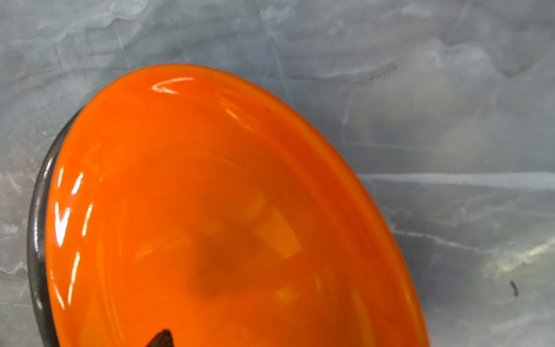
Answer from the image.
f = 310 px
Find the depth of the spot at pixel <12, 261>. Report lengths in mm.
182 millimetres
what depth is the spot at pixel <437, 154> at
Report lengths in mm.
97 millimetres
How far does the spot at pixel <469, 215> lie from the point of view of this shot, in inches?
3.8 inches
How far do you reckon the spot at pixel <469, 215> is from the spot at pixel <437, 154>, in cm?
2.0 centimetres
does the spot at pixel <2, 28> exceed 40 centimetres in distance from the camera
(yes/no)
no
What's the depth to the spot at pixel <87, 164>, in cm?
12.4 centimetres
